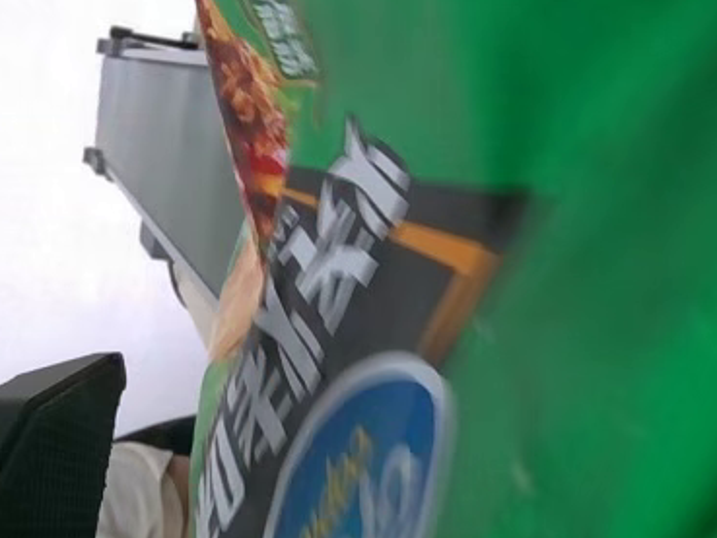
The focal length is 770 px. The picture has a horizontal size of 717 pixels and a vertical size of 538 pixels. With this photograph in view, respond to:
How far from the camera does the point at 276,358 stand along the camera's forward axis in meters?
0.106

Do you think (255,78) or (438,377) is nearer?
(438,377)

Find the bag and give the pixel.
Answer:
(605,276)

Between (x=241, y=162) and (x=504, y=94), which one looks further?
(x=241, y=162)

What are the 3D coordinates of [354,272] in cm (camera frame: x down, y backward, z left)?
(0.1, -8.8, 0.1)

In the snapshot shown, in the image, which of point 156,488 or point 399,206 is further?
point 156,488

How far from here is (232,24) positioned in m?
0.130

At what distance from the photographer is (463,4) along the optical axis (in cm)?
6.9

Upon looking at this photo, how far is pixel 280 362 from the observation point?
4.11 inches

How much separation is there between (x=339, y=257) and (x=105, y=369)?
1.31 inches

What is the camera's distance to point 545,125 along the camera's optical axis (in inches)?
2.59

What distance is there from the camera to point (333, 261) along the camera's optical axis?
95 millimetres

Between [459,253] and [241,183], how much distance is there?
0.074 meters

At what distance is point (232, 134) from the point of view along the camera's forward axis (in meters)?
0.140

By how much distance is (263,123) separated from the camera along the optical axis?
12.8cm

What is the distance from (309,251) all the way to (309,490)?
31 mm

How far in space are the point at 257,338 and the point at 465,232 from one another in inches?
2.09

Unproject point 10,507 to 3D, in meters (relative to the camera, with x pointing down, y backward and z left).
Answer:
(0.022, -0.067, 0.032)
